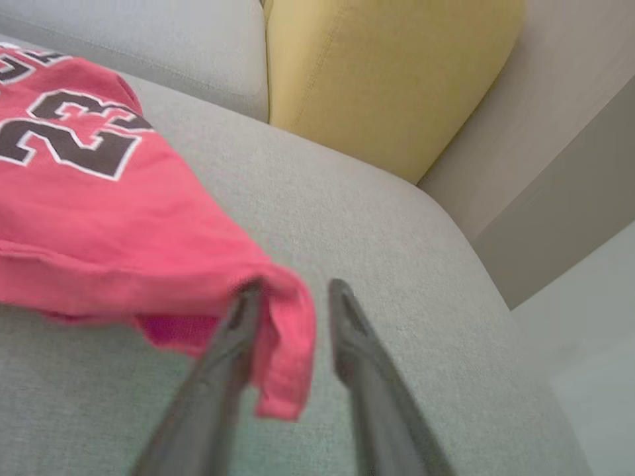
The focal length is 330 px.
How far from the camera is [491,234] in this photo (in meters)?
0.568

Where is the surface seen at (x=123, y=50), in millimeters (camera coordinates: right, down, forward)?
(-310, -300, 513)

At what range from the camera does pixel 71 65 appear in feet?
0.800

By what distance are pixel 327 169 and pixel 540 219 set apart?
1.281ft

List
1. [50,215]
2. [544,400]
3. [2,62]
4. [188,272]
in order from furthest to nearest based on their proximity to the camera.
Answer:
1. [544,400]
2. [2,62]
3. [50,215]
4. [188,272]

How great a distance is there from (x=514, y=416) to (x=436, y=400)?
8.2 cm

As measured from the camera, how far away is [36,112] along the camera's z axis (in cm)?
20.9

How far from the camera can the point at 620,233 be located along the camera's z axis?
0.620 m

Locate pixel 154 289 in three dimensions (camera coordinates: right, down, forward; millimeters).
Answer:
(-67, 21, 128)

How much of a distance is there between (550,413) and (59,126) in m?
0.452

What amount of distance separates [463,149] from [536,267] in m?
0.273

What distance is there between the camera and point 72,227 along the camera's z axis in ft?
0.510

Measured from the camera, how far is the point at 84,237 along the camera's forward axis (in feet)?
0.503

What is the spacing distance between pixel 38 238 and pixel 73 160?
0.206 ft

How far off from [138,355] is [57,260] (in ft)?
0.204

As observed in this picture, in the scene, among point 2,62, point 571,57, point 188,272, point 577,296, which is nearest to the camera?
point 188,272

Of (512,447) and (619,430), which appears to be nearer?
(512,447)

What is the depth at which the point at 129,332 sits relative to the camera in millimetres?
166

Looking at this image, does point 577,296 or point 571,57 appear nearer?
point 571,57

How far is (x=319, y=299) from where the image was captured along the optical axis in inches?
9.79

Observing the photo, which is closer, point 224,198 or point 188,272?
point 188,272

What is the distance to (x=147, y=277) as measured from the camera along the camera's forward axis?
0.421 feet

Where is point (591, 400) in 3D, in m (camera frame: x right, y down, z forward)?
(0.492, 0.292, 0.582)
